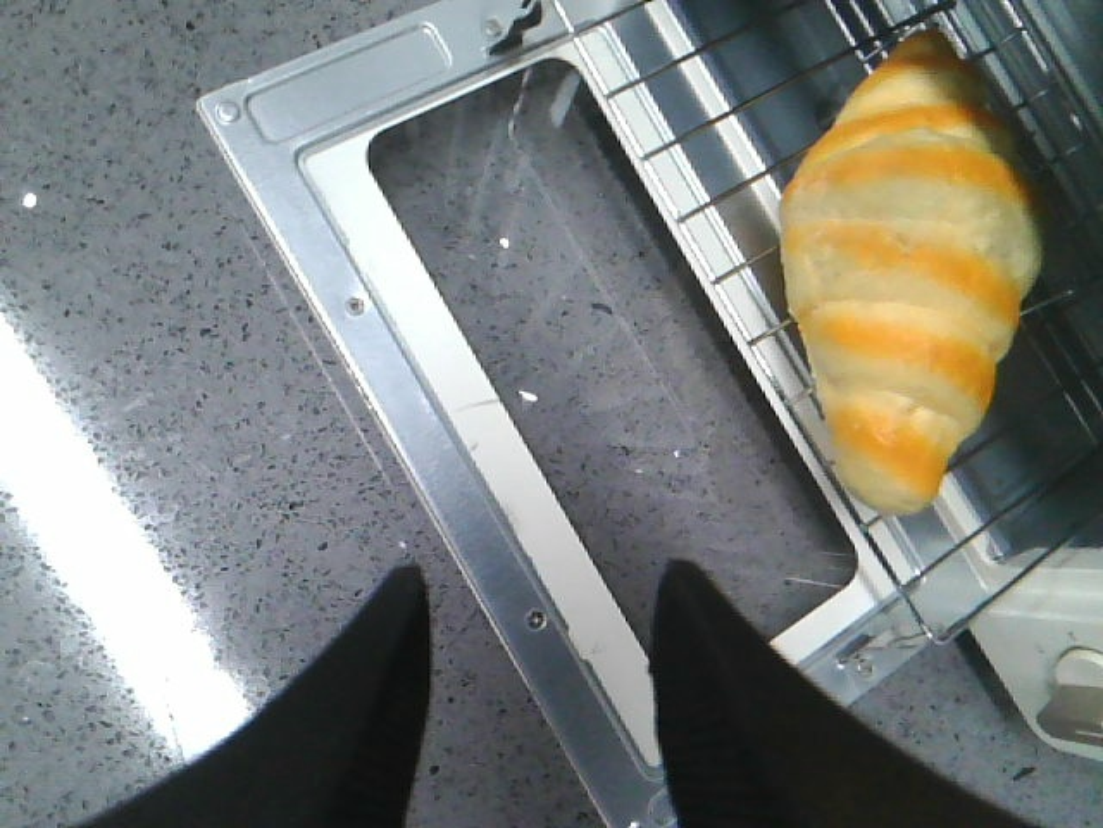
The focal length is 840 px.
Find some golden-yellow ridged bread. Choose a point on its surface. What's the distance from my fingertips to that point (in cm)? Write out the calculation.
Where the fingertips would meet: at (562, 625), depth ≈ 11.7 cm
Golden-yellow ridged bread: at (909, 223), depth ≈ 23.8 cm
Forward = object depth - fingertip depth = 23.8 - 11.7 = 12.1 cm
Right of the fingertips ≈ 9.8 cm
Down from the fingertips ≈ -8.0 cm
Distance = sqrt(forward^2 + right^2 + down^2) = sqrt(12.1^2 + 9.8^2 + (-8.0)^2) = 17.5 cm
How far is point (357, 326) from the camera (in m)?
0.279
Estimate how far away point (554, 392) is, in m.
0.330
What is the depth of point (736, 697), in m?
0.079
